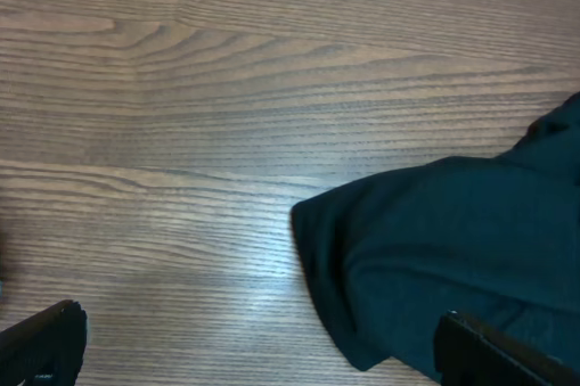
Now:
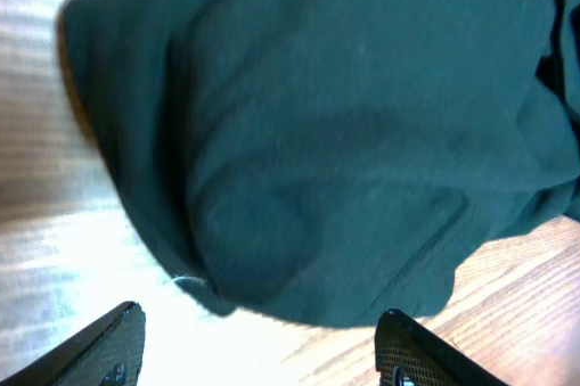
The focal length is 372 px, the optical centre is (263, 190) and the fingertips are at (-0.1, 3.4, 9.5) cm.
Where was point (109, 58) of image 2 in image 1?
[312, 227]
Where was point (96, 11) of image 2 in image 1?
[307, 210]
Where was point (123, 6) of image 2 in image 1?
[318, 207]
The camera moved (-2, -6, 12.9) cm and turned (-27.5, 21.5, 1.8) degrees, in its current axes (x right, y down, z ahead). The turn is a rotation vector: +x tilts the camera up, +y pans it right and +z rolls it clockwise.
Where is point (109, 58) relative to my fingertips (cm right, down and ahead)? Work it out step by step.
Match in image 1: (312, 227)
Lens distortion: small
Corrected for the turn = (312, 227) rotated by (27.5, -21.5, -1.8) degrees = (164, 38)
Disparity in x = 164 - 109 = 55 px
Pixels from centre = 164 - 263 = -99 px
Depth = (focal length × move right - pixels from centre × move ahead) / disparity = (372 × (-2) - (-99) × 12.9) / 55 = (-744 - (-1277.1)) / 55 = 533.1 / 55 = 9.7 cm
Right of the camera = (x - centre x) × depth / focal length = (109 - 263) × 9.7 / 372 = -4.0 cm
Down from the camera = (y - centre y) × depth / focal length = (58 - 190) × 9.7 / 372 = -3.4 cm
Offset = (right, down, depth) - fingertips = (-4.0, -3.4, 9.7) - (-0.1, 3.4, 9.5) = (-3.9, -6.8, 0.2) cm
Between the fingers? no
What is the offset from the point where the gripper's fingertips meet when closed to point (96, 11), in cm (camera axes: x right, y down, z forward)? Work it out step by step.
Match in image 1: (307, 210)
Lens distortion: small
Corrected for the turn = (307, 210) rotated by (27.5, -21.5, -1.8) degrees = (157, 17)
Disparity in x = 157 - 96 = 61 px
Pixels from centre = 157 - 263 = -106 px
Depth = (focal length × move right - pixels from centre × move ahead) / disparity = (372 × (-2) - (-106) × 12.9) / 61 = (-744 - (-1367.4)) / 61 = 623.4 / 61 = 10.2 cm
Right of the camera = (x - centre x) × depth / focal length = (96 - 263) × 10.2 / 372 = -4.6 cm
Down from the camera = (y - centre y) × depth / focal length = (11 - 190) × 10.2 / 372 = -4.9 cm
Offset = (right, down, depth) - fingertips = (-4.6, -4.9, 10.2) - (-0.1, 3.4, 9.5) = (-4.5, -8.3, 0.7) cm
Between the fingers? no
